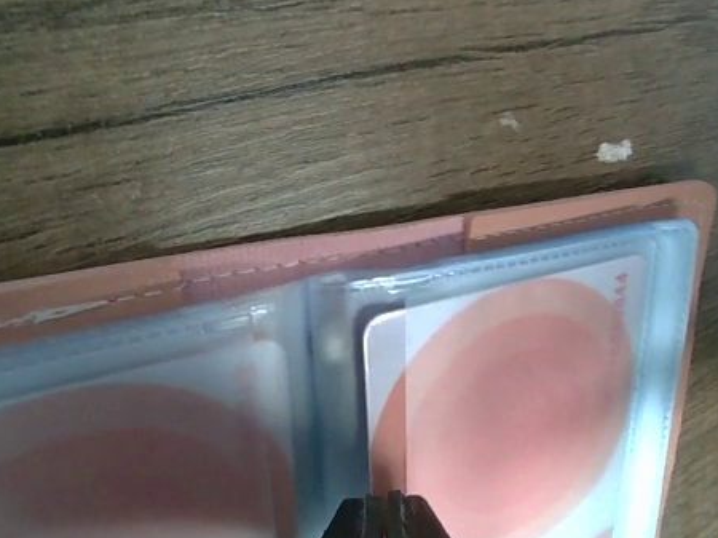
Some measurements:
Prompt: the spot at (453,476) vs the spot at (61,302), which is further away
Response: The spot at (453,476)

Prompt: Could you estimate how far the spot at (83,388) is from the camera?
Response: 0.073 m

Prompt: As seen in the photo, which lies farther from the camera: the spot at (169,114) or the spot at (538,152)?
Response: The spot at (538,152)

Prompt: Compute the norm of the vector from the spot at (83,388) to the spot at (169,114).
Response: 0.034 m

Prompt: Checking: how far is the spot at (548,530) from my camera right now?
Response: 0.115 m

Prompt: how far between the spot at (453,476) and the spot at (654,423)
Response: 0.048 m

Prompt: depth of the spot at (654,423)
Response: 0.121 m

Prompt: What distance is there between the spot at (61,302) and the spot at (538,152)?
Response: 0.074 m

